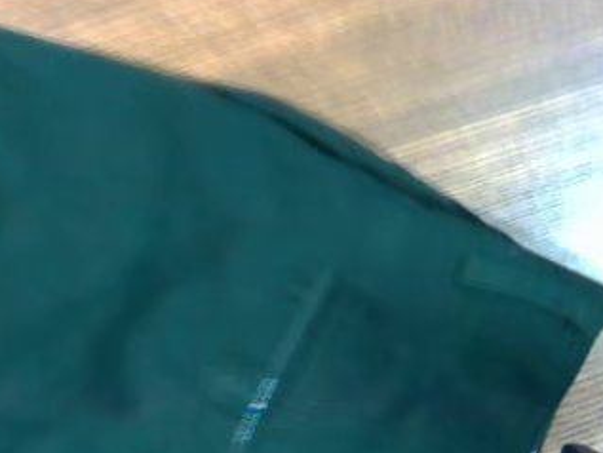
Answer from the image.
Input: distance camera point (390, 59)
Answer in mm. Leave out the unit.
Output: 266
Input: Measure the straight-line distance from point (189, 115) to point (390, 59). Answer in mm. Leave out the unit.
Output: 88
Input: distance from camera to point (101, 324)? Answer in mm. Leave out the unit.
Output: 230
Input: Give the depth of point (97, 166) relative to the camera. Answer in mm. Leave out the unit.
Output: 238
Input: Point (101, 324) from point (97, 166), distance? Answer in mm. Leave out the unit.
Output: 61
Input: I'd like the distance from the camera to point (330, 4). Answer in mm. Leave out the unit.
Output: 268
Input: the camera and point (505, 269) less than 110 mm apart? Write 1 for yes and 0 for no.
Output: 0
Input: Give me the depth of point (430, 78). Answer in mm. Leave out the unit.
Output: 266
